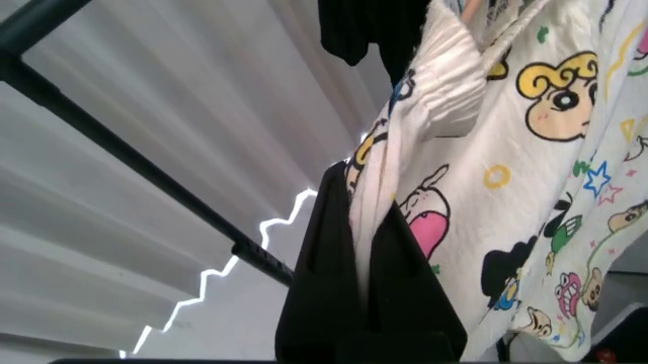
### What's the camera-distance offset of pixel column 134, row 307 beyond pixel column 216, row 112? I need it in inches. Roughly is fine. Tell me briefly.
7 in, approximately.

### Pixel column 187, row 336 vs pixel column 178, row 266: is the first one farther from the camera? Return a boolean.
true

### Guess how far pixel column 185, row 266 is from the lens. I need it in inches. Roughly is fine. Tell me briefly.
Roughly 44 in.

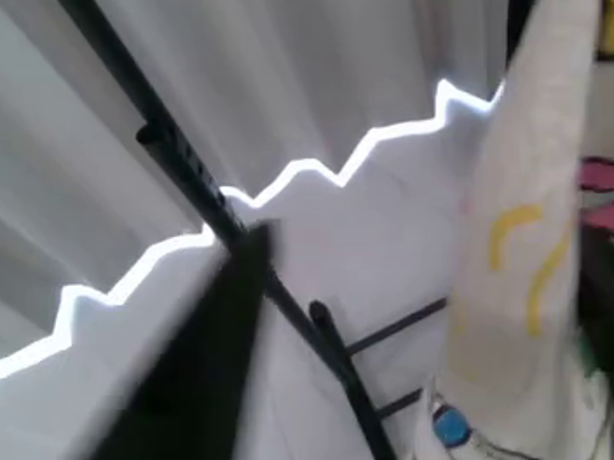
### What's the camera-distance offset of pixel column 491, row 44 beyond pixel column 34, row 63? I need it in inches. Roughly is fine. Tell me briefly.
9 in, approximately.

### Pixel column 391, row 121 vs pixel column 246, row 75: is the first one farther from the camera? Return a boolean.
true

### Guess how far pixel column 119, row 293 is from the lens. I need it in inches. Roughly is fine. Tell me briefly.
Roughly 52 in.

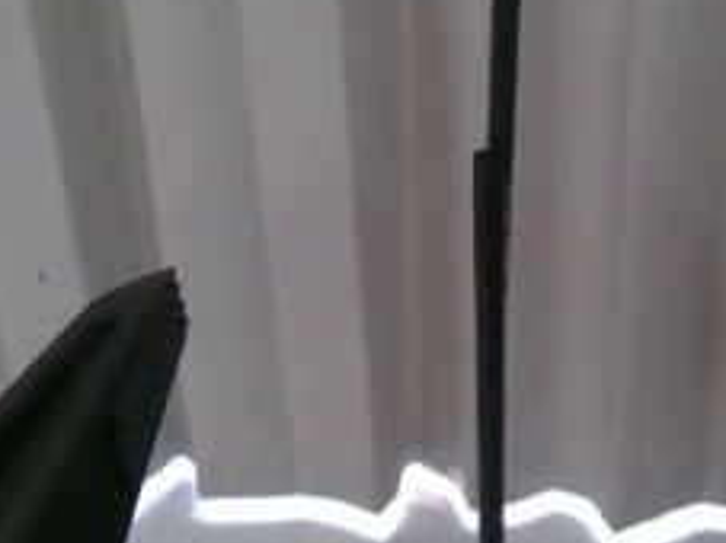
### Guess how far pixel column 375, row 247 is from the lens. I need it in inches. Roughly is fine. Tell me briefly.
Roughly 54 in.

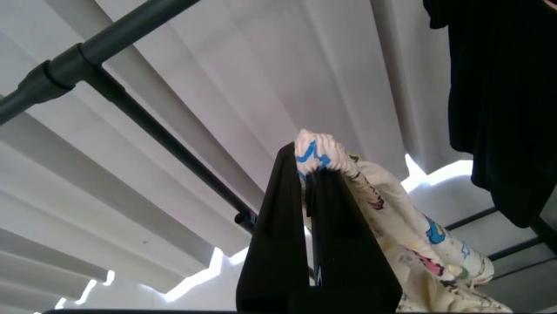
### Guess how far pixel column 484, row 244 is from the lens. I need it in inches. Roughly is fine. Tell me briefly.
Roughly 38 in.

